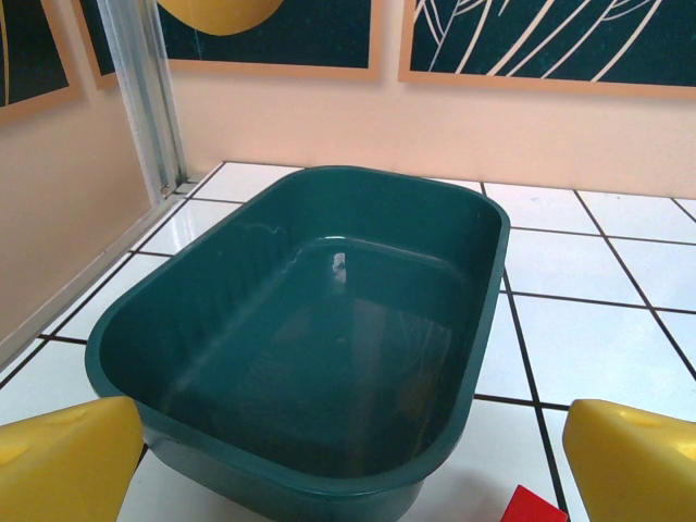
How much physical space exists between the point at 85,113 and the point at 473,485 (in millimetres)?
432

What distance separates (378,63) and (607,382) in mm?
345

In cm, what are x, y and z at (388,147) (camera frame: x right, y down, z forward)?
(4.7, -12.8, 47.4)

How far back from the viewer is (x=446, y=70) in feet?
1.385

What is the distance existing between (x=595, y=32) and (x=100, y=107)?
18.41 inches

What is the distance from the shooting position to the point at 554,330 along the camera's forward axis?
0.285 metres

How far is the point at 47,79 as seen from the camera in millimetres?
350

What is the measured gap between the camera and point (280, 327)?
0.917 ft

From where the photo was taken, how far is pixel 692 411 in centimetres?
23.2

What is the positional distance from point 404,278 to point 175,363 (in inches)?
6.68

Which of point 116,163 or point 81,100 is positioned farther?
point 116,163

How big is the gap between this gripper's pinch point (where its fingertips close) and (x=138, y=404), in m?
0.094

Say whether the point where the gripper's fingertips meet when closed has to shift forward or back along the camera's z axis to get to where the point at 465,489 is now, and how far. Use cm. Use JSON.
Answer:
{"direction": "forward", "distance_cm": 10.3}

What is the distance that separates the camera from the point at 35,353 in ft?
0.851

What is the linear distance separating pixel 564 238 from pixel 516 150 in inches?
4.83

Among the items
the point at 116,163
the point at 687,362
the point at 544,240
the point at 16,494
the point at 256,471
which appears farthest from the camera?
the point at 116,163

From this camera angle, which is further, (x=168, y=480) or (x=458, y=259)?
(x=458, y=259)

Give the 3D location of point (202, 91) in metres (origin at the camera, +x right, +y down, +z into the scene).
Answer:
(-0.158, -0.190, 0.472)

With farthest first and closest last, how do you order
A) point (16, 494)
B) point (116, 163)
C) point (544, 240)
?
point (116, 163)
point (544, 240)
point (16, 494)

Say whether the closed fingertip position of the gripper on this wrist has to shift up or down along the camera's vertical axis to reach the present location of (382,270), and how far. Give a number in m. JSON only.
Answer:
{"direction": "up", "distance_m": 0.029}

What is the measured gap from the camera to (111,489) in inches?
3.31

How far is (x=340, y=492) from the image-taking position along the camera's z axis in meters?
0.124

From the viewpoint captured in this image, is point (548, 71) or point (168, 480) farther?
point (548, 71)

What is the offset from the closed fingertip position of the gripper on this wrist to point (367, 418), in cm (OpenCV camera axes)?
(1.0, 4.7, 13.3)

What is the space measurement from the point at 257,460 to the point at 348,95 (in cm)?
39.8

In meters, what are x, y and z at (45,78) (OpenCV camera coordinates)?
(-0.246, -0.151, 0.348)

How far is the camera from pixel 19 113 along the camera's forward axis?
32.7cm
